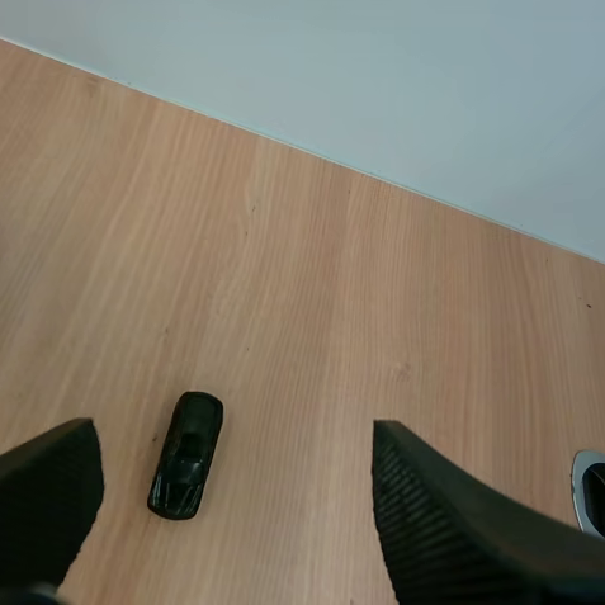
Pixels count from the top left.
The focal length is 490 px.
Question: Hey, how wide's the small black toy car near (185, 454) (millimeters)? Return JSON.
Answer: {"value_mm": 27}

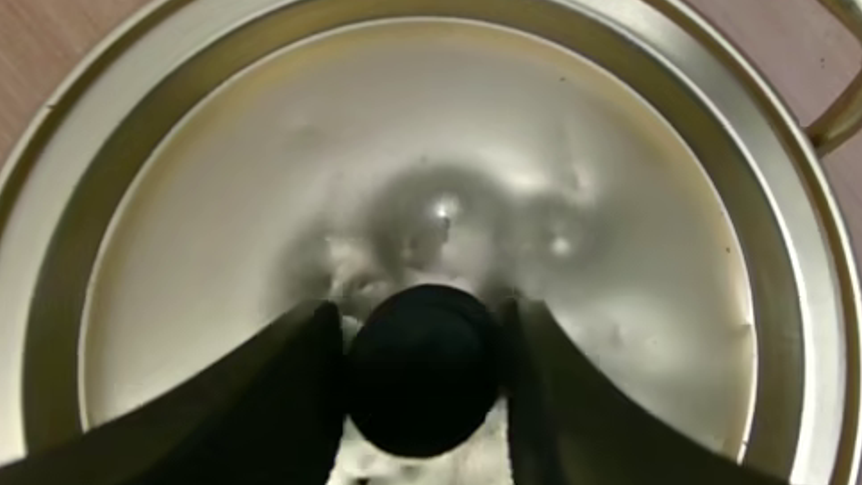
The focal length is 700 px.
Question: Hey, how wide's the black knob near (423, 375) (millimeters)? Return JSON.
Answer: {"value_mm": 25}

